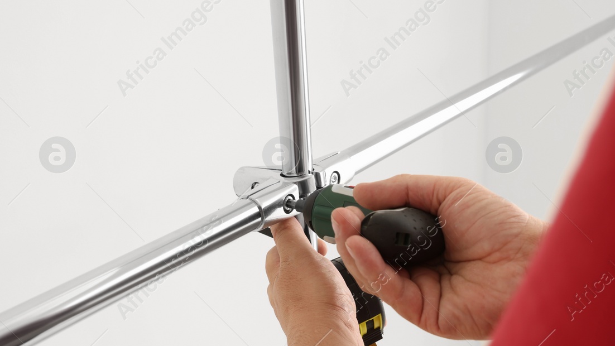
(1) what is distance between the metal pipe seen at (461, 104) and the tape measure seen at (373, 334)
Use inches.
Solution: About 10.6 inches
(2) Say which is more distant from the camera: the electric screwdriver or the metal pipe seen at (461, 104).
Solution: The metal pipe
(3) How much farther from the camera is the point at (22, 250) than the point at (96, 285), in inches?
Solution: About 5.5 inches
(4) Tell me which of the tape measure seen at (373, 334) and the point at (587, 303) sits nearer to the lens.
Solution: The point at (587, 303)
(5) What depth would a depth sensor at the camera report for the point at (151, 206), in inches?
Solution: About 34.7 inches
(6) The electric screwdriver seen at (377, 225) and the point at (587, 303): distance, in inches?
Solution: About 13.5 inches
